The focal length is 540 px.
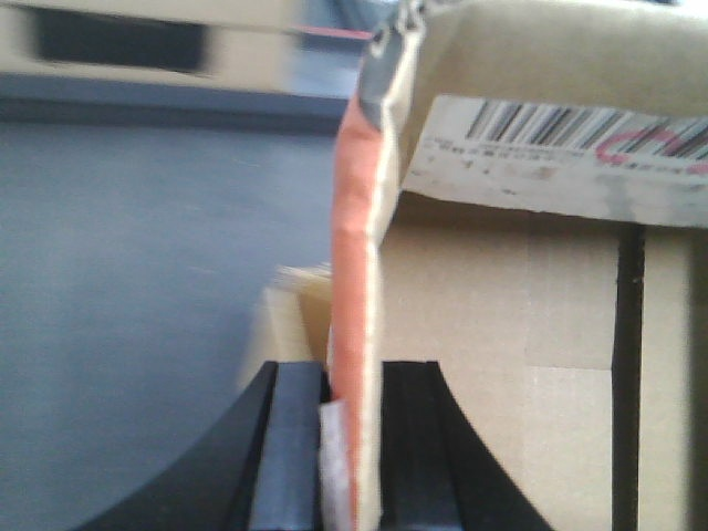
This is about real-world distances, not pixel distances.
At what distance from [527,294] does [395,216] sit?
0.207 ft

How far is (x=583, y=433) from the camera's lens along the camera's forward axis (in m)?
0.231

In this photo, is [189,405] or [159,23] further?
[159,23]

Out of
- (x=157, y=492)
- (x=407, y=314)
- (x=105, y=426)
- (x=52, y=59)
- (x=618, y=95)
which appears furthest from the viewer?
(x=52, y=59)

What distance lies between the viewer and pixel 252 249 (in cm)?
71.4

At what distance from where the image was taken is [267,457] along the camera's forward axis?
7.9 cm

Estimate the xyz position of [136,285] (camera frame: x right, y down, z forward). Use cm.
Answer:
(-23.6, 5.1, 63.2)

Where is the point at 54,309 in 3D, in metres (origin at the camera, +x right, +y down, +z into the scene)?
(-0.301, 0.071, 0.578)

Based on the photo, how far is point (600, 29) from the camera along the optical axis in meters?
0.113

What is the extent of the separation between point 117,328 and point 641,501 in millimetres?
507

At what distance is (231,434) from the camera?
0.265ft

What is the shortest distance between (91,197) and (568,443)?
65.0cm

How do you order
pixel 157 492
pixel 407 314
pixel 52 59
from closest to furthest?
pixel 157 492
pixel 407 314
pixel 52 59

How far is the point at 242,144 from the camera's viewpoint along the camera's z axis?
84.9 centimetres

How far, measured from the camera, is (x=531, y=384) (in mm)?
223

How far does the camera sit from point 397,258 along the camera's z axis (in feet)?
0.691

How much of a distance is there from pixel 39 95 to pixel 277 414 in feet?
2.642

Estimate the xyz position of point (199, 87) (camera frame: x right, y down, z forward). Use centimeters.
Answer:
(-21.3, -23.1, 82.4)

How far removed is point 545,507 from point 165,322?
469 mm

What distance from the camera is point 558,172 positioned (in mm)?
163

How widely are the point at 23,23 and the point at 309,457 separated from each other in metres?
0.819

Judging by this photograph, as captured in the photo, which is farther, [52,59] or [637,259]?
[52,59]

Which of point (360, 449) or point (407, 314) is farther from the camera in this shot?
point (407, 314)
